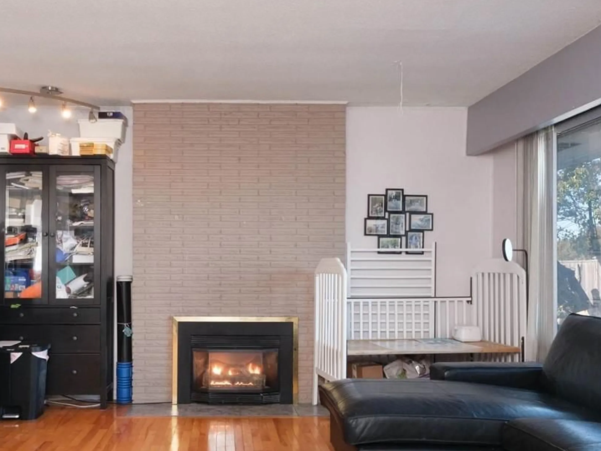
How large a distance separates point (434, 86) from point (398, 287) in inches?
69.2

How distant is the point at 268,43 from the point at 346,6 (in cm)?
74

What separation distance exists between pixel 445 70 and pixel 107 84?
253 centimetres

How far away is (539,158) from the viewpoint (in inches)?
213

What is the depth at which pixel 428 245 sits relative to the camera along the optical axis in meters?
6.23

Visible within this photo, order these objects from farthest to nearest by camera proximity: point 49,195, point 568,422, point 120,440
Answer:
1. point 49,195
2. point 120,440
3. point 568,422

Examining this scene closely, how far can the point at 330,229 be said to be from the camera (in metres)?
5.91

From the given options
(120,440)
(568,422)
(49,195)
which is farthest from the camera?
(49,195)

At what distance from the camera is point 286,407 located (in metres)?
5.52

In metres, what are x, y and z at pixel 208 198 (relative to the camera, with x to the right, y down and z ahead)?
(-0.79, -0.23, 5.81)

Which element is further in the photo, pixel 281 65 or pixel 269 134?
pixel 269 134

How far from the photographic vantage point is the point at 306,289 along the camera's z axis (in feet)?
19.1

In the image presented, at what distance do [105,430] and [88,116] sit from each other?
279 cm

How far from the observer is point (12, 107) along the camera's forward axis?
5.86m

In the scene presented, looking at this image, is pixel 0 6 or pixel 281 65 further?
pixel 281 65

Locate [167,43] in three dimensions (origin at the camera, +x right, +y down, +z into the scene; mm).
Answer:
(-846, -1134, 4309)

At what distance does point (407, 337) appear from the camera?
19.8 feet

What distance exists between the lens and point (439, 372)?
424 centimetres

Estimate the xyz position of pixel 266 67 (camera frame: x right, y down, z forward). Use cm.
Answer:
(-25, -111, 491)

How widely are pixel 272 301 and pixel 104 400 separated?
64.2 inches

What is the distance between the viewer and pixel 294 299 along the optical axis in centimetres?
582

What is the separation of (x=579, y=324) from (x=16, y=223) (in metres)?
4.20

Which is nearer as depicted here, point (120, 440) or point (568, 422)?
point (568, 422)
